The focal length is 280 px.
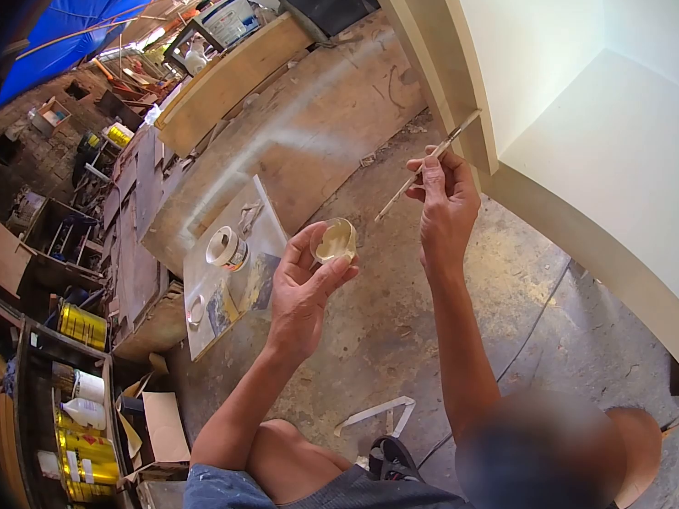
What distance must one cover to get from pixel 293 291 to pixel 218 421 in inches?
7.73

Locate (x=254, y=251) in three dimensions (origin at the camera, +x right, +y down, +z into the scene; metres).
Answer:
(-0.204, -0.008, 0.653)

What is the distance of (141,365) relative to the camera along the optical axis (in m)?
1.39

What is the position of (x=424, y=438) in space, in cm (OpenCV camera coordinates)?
(19.1, 44.8, 55.2)

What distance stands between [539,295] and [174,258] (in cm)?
122.4

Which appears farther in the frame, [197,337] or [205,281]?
[205,281]

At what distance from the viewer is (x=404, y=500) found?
30.5cm

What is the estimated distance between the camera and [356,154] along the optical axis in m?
1.07

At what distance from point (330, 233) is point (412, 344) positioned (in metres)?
0.47

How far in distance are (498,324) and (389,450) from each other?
0.41 meters

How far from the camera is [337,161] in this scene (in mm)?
1071

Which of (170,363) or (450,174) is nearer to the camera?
(450,174)

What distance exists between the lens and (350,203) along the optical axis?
103.6cm

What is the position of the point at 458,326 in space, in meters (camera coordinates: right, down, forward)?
(0.130, 0.081, 0.284)

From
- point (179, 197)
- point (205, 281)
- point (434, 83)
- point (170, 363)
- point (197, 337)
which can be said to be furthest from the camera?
point (170, 363)

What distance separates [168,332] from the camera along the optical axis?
3.872ft

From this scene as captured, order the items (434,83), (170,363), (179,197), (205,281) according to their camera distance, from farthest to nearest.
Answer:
(170,363) > (179,197) > (205,281) > (434,83)

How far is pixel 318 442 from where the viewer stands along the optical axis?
68.8 cm

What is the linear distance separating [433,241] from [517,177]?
17.7 centimetres

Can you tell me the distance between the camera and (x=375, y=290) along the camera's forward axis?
80.3cm

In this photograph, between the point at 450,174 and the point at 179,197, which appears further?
the point at 179,197

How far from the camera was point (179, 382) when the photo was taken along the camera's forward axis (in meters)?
1.19

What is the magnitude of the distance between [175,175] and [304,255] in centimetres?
140.4
